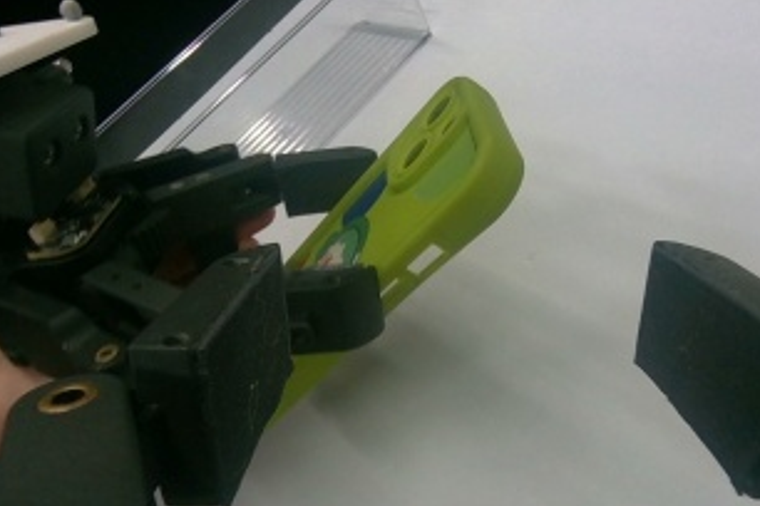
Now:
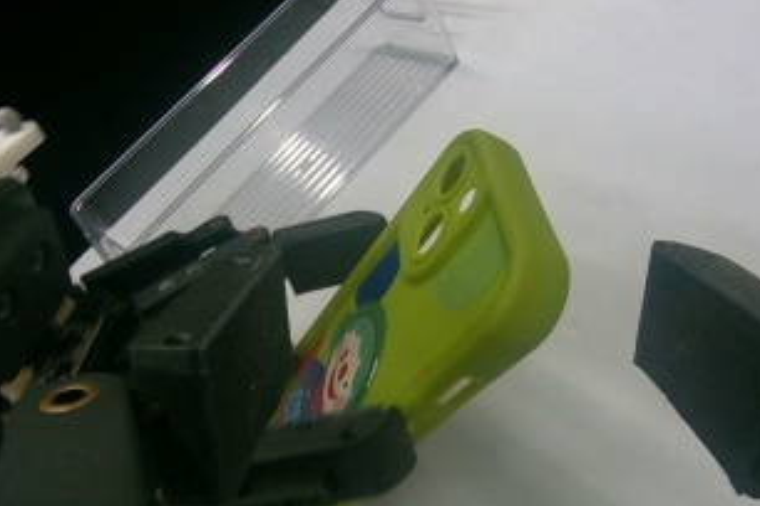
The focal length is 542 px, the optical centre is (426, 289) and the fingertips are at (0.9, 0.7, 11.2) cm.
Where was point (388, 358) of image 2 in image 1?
[367, 249]
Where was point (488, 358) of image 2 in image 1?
[454, 227]
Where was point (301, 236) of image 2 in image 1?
[301, 160]
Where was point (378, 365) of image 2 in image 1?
[358, 257]
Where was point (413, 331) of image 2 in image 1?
[392, 225]
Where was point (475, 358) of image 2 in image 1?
[443, 226]
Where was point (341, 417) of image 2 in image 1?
[327, 271]
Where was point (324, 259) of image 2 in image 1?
[319, 185]
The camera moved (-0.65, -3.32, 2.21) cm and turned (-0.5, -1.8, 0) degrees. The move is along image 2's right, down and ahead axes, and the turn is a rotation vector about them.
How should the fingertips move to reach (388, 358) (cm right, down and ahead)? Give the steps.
Match in image 1: (367, 249)
Lens distortion: small
Corrected for the turn = (367, 249) rotated by (0.5, 1.8, 0) degrees = (384, 244)
Disparity in y = 244 - 358 = -114 px
Pixels from centre = 244 - 289 = -45 px
Depth = (focal length * move down - pixels from centre * move ahead) / disparity = (542 * (-3.32) - (-45) * 2.21) / (-114) = (-1799.44 - (-99.45)) / (-114) = -1699.99 / (-114) = 14.9 cm
Right of the camera = (x - centre x) * depth / focal length = (388 - 426) * 14.9 / 542 = -1.0 cm
Down from the camera = (y - centre y) * depth / focal length = (358 - 289) * 14.9 / 542 = 1.9 cm
From the fingertips = (right, down, depth) - fingertips = (-1.0, 1.9, 14.9) - (0.9, 0.7, 11.2) = (-1.9, 1.2, 3.7) cm
Between the fingers? no
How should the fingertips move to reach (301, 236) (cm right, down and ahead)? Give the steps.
Match in image 1: (301, 160)
Lens distortion: small
Corrected for the turn = (301, 160) rotated by (0.5, 1.8, 0) degrees = (319, 156)
Disparity in y = 156 - 236 = -80 px
Pixels from centre = 156 - 289 = -133 px
Depth = (focal length * move down - pixels from centre * move ahead) / disparity = (542 * (-3.32) - (-133) * 2.21) / (-80) = (-1799.44 - (-293.93)) / (-80) = -1505.51 / (-80) = 18.8 cm
Right of the camera = (x - centre x) * depth / focal length = (301 - 426) * 18.8 / 542 = -4.3 cm
Down from the camera = (y - centre y) * depth / focal length = (236 - 289) * 18.8 / 542 = -1.8 cm
From the fingertips = (right, down, depth) - fingertips = (-4.3, -1.8, 18.8) - (0.9, 0.7, 11.2) = (-5.2, -2.5, 7.6) cm
Between the fingers? no
